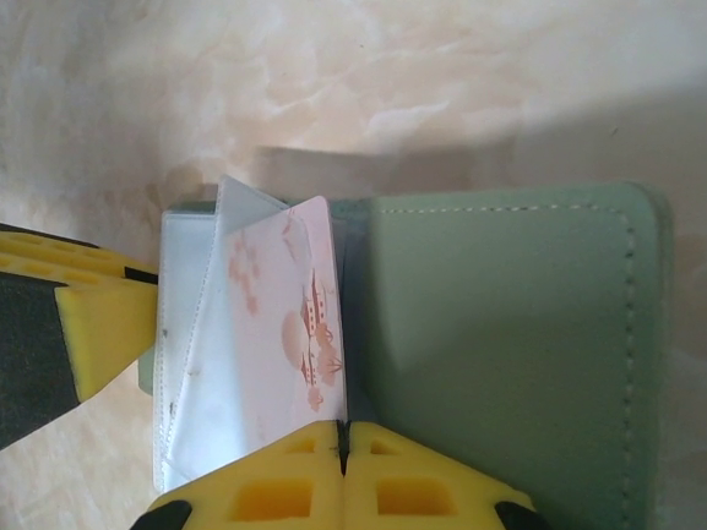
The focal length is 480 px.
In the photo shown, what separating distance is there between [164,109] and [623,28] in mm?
150

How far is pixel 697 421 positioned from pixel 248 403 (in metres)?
0.096

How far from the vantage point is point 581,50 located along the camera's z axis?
0.292 feet

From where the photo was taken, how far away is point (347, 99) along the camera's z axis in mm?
123

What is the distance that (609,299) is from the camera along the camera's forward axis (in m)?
0.062

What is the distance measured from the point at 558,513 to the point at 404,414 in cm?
3.0

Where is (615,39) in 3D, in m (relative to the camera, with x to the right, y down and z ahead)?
(0.046, -0.040, 0.085)

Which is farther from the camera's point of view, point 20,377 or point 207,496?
point 20,377

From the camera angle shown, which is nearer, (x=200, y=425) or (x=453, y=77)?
(x=453, y=77)

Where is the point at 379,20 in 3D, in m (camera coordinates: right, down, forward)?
(0.006, -0.059, 0.116)

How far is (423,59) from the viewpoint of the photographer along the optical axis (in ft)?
0.359

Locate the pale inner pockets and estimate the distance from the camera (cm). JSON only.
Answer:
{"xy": [190, 372], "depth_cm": 14.1}

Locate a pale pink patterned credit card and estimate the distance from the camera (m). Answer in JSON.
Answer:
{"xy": [300, 323], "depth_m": 0.103}

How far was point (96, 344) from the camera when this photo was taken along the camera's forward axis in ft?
0.452

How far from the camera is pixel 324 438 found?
0.269ft

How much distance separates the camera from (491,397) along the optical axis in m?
0.074

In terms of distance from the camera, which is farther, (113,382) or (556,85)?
(113,382)

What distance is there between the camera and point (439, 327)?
8.2 centimetres

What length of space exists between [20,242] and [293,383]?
0.400 feet
